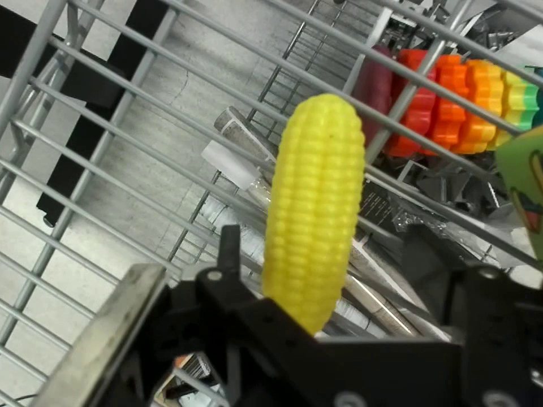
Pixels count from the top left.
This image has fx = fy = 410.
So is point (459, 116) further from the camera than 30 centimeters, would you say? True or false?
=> true
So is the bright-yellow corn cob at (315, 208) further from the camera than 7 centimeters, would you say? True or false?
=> true
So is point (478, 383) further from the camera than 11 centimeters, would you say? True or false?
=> false
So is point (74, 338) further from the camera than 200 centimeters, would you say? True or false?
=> false
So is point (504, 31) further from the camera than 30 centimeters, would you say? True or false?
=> true
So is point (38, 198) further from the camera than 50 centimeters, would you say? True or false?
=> true
